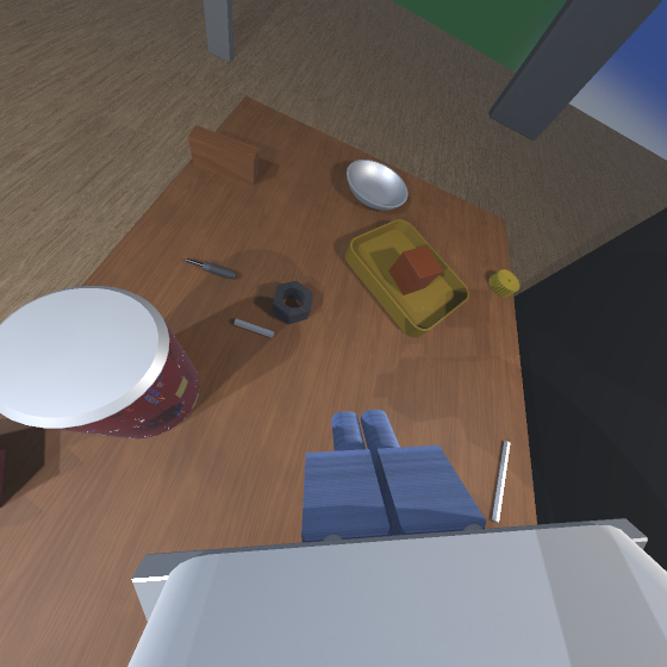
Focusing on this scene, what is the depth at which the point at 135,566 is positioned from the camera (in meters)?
0.180

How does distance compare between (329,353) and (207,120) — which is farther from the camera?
(207,120)

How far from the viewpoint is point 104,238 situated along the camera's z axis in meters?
0.944

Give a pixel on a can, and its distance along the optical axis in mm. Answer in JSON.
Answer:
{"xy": [94, 365], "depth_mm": 126}

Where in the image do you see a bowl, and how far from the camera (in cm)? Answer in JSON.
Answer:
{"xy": [376, 185], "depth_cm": 41.9}

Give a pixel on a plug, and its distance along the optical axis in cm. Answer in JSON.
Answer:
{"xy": [214, 269], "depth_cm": 27.6}

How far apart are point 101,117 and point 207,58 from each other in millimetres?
811

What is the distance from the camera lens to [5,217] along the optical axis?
2.881 feet

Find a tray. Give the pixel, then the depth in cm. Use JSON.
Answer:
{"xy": [416, 303], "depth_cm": 34.5}

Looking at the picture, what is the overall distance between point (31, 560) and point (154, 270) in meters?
0.230

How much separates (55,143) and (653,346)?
6.102ft

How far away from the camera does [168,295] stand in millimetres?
260

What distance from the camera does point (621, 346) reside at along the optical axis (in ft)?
1.391

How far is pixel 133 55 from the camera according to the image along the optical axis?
137.2 centimetres

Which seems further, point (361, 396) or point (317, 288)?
point (317, 288)

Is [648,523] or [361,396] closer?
[361,396]

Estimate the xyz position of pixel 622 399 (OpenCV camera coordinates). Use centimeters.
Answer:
(43.7, 10.0, 40.0)

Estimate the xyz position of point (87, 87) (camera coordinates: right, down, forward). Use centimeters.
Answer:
(-111.7, -111.7, 119.9)

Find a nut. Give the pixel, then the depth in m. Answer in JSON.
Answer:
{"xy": [297, 294], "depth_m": 0.291}

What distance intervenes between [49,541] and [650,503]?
620mm

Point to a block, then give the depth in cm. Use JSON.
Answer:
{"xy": [415, 269], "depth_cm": 31.2}

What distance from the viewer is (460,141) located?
6.694ft

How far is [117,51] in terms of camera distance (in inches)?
53.05
